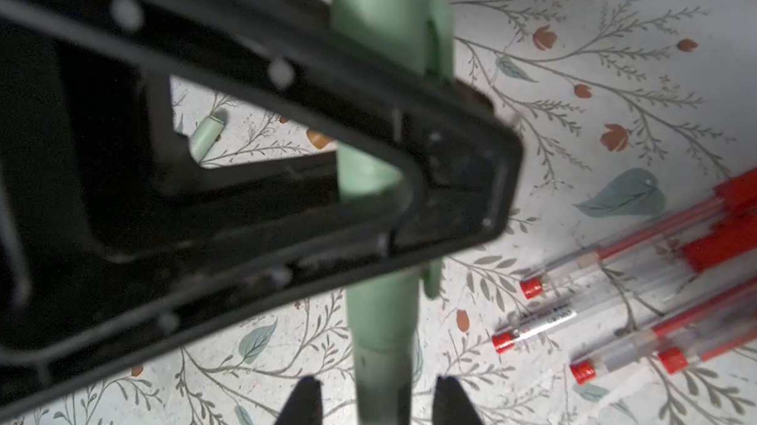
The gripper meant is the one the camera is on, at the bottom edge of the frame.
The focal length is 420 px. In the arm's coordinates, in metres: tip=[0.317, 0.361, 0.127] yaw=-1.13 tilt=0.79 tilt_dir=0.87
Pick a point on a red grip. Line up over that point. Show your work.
Red grip: at (747, 231)
Where the gripper would land: (476, 336)
Error right in the picture ≈ 0.106 m
Error up in the picture ≈ 0.042 m
Picture right, in the arm's axes = (cos(yaw), sin(yaw)) = (cos(-1.13), sin(-1.13)) = (0.427, -0.904)
Picture up, in the arm's axes = (-sin(yaw), cos(yaw)) = (0.904, 0.427)
Move = error right * picture right + error up * picture up = 0.106 * (0.427, -0.904) + 0.042 * (0.904, 0.427) = (0.083, -0.078) m
Goal = tip + move = (0.317, 0.361) + (0.083, -0.078) = (0.400, 0.283) m
Length of the move = sqrt(0.083^2 + (-0.078)^2) = 0.114 m
Lined up already (within 0.02 m)? 0.114 >= 0.02, so no
